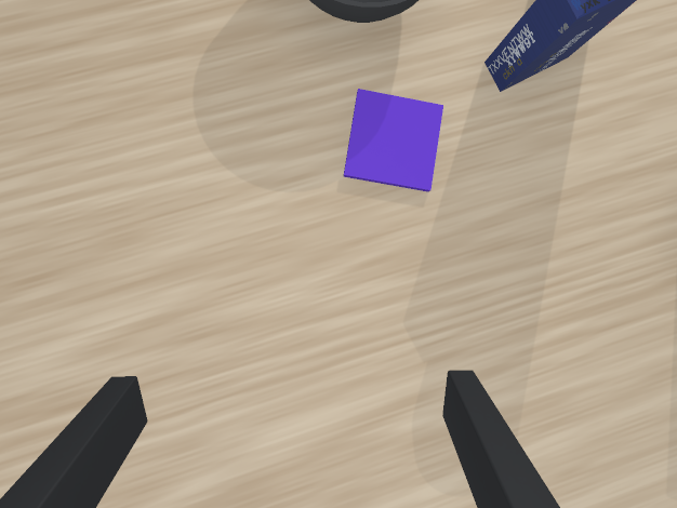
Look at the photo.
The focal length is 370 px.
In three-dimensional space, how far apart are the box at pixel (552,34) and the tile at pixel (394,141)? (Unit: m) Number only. 0.111
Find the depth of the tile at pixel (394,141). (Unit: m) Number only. 0.272
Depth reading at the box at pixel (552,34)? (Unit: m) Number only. 0.220
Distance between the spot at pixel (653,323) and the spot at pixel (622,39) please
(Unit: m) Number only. 0.224
